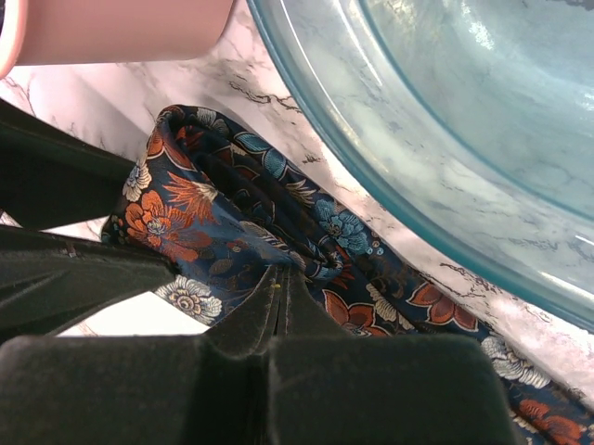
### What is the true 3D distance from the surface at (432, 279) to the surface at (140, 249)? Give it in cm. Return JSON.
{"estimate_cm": 11.3}

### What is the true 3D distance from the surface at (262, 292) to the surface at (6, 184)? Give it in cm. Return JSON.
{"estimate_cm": 12.1}

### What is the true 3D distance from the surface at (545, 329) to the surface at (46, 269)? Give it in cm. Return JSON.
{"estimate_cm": 17.3}

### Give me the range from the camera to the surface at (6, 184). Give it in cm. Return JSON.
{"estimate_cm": 14.8}

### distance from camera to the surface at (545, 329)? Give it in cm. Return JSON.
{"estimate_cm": 12.9}

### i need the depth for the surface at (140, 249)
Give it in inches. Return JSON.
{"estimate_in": 5.4}

